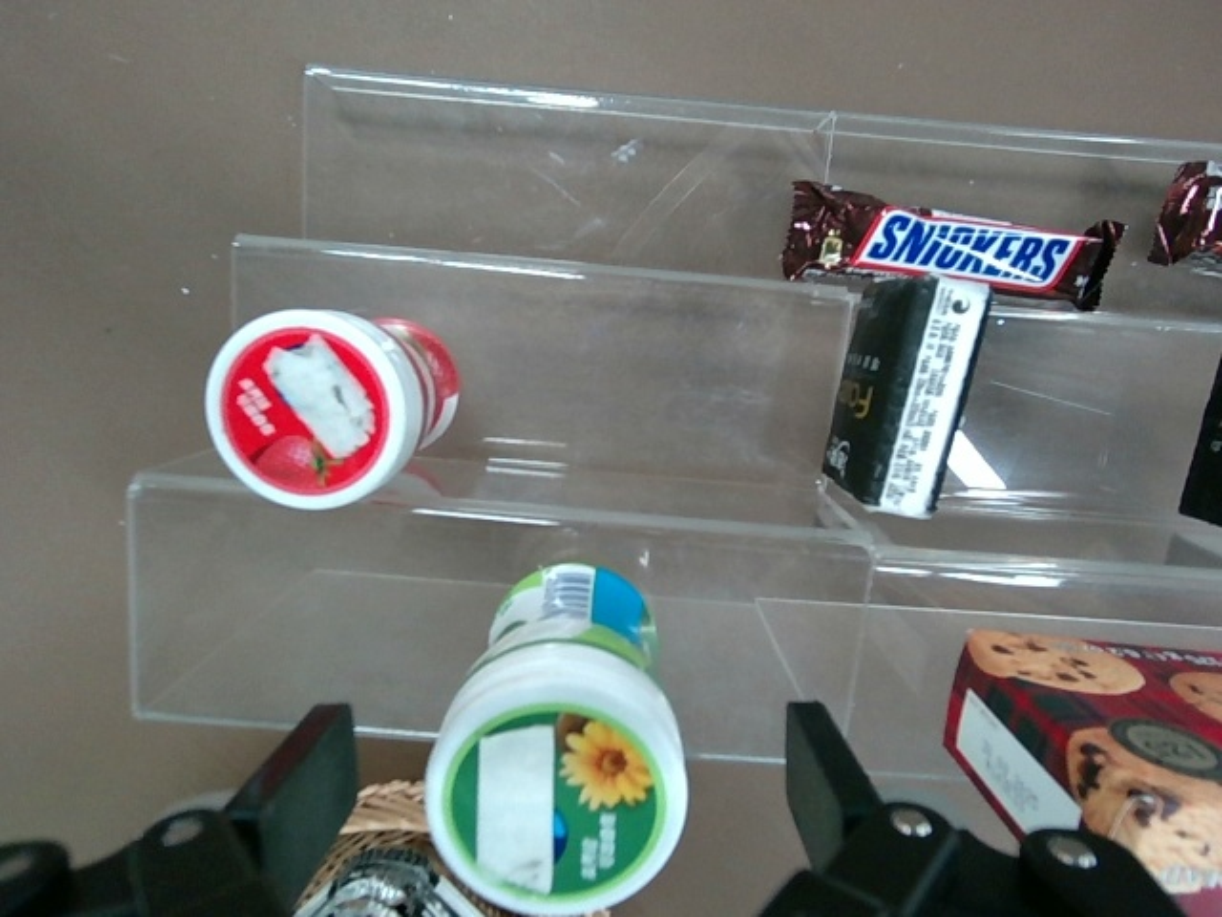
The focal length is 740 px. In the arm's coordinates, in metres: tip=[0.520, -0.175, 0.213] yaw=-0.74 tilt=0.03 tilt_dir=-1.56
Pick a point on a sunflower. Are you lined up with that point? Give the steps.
Sunflower: at (558, 784)
Where the gripper would land: (573, 712)
Offset right in the image ≈ -0.003 m
Offset up in the image ≈ -0.013 m
Image right, in the arm's axes = (cos(yaw), sin(yaw)) = (cos(-0.74), sin(-0.74)) = (0.738, -0.674)
Image up, in the arm's axes = (-sin(yaw), cos(yaw)) = (0.674, 0.738)
Move = offset right × image right + offset up × image up = -0.003 × (0.738, -0.674) + (-0.013) × (0.674, 0.738) = (-0.011, -0.008) m
Goal = tip + move = (0.520, -0.175) + (-0.011, -0.008) = (0.509, -0.183) m
Distance to move = √((-0.011)² + (-0.008)²) = 0.014 m
Lined up (within 0.02 m)? 0.014 < 0.02, so yes
